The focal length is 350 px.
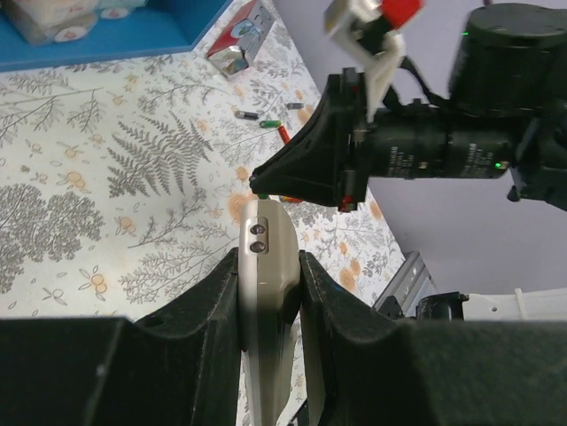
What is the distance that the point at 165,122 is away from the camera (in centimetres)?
40.9

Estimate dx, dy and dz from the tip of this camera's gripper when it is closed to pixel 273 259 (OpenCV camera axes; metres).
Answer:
(0.000, -0.004, -0.039)

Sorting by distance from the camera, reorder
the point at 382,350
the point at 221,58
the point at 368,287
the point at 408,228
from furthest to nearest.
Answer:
the point at 408,228 > the point at 368,287 > the point at 221,58 > the point at 382,350

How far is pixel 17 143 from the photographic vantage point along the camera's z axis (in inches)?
11.34

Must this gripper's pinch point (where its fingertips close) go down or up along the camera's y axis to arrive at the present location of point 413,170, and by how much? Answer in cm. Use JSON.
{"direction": "up", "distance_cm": 5.3}

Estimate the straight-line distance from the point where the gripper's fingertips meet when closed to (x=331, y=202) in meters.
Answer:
0.172

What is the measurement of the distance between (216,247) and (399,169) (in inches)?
8.59

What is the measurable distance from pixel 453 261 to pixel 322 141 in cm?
60.1

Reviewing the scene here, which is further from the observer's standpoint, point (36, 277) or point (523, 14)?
point (36, 277)

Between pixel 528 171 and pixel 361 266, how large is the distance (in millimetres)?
378

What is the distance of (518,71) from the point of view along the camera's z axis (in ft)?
0.691

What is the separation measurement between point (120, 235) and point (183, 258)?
6.8 cm

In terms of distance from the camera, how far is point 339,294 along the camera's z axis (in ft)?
0.311

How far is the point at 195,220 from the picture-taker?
1.274 feet

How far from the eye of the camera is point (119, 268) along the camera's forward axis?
31.1 cm

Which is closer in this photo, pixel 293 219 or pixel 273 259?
pixel 273 259

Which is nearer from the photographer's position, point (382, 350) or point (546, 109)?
point (382, 350)

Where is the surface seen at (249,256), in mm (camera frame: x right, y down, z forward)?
(-9, 13, 112)

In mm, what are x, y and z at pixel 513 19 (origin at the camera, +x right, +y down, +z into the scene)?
(142, -118, 206)

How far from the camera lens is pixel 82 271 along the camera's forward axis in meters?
0.288

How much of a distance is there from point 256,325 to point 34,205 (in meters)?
0.258

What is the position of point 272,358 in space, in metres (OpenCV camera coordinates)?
(-0.001, 0.051, 0.124)

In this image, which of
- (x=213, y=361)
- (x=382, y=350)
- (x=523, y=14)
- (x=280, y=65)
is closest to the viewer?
(x=382, y=350)

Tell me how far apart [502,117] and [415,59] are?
0.472m

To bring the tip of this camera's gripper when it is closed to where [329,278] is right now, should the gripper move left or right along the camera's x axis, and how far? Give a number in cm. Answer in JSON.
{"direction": "right", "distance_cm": 1.8}

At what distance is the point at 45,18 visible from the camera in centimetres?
29.2

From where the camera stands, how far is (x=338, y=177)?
28.4cm
